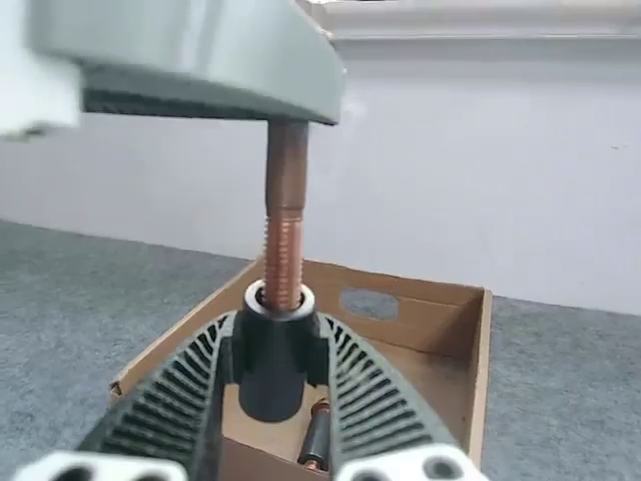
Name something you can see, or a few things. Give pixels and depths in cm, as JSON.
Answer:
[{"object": "black sleeve", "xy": [272, 376], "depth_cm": 11.7}]

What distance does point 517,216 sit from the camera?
1.455 ft

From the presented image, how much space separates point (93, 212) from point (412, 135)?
43.1cm

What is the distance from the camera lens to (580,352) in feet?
1.241

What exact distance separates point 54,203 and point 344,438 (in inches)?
26.22

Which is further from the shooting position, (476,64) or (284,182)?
(476,64)

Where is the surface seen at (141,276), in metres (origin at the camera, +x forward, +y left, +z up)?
(0.490, 0.201, -0.038)

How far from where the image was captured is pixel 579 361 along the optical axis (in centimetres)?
36.6

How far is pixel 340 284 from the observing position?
38.0 centimetres

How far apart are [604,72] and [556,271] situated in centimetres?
18.4

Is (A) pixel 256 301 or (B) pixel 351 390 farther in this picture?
(A) pixel 256 301

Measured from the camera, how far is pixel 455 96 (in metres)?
0.425

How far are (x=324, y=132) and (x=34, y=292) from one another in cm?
33.3

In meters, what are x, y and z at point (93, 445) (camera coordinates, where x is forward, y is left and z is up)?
(0.077, 0.040, -0.035)

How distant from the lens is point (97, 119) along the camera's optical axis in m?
0.557

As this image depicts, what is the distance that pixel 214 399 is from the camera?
95mm

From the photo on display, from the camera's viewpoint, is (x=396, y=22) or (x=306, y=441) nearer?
(x=306, y=441)

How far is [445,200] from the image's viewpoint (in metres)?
0.462
